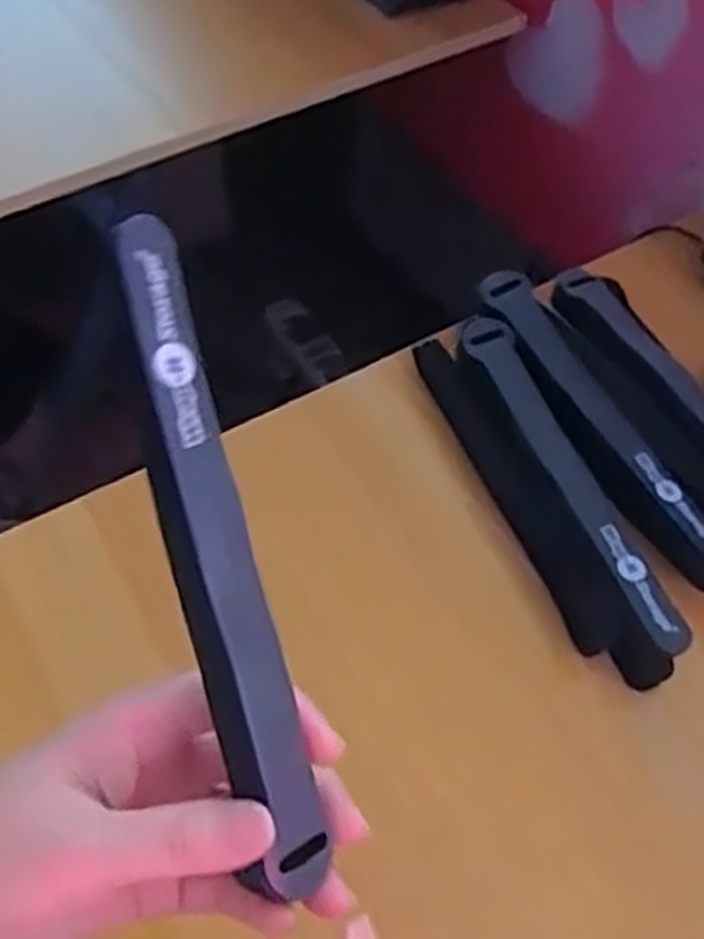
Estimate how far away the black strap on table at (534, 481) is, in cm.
48.2
